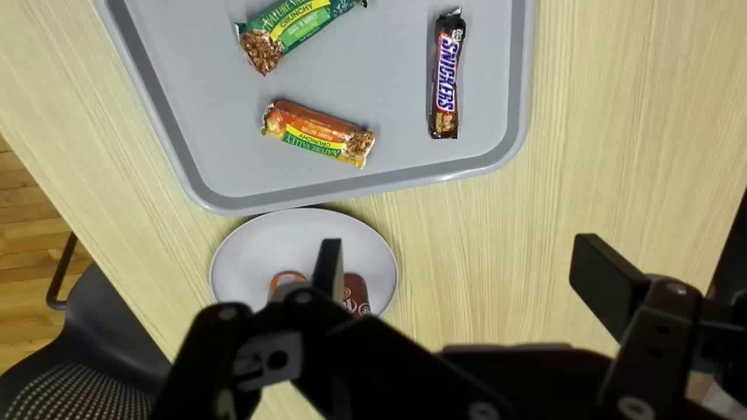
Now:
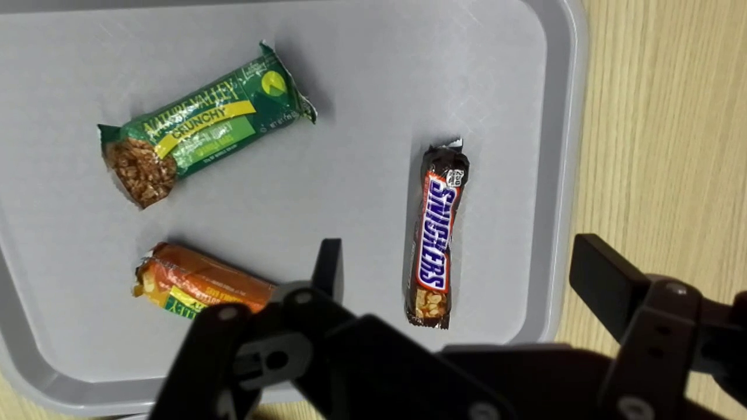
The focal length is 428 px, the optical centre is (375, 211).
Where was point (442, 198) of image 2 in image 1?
[450, 49]
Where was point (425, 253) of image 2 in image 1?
[440, 87]
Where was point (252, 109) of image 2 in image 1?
[328, 2]
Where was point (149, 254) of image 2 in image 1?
[271, 105]
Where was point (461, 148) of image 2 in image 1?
[460, 14]
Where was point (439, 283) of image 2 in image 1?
[450, 107]
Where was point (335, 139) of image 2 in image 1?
[377, 16]
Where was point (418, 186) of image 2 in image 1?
[433, 43]
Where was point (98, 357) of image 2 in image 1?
[238, 180]
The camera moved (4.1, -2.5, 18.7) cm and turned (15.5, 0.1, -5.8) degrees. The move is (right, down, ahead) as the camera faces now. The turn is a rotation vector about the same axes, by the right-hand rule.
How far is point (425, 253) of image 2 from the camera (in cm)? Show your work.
Match in image 1: (440, 87)
Lens distortion: small
Corrected for the turn = (440, 87) rotated by (-15.5, -0.1, 5.8) degrees = (443, 213)
Shift in y = 213 − 253 = -40 px
Pixels from centre = 213 − 211 = 2 px
Depth = (focal length × move down − pixels from centre × move ahead) ÷ shift = (428 × (-2.5) − 2 × 18.7) ÷ (-40) = (-1070 − 37.4) ÷ (-40) = -1107.4 ÷ (-40) = 27.7 cm
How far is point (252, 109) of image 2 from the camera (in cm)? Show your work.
Match in image 1: (328, 2)
Lens distortion: small
Corrected for the turn = (328, 2) rotated by (-15.5, -0.1, 5.8) degrees = (345, 128)
Shift in x = 345 − 252 = 93 px
Pixels from centre = 345 − 375 = -30 px
Depth = (focal length × move right − pixels from centre × move ahead) ÷ shift = (428 × 4.1 − (-30) × 18.7) ÷ 93 = (1754.8 − (-561)) ÷ 93 = 2315.8 ÷ 93 = 24.9 cm
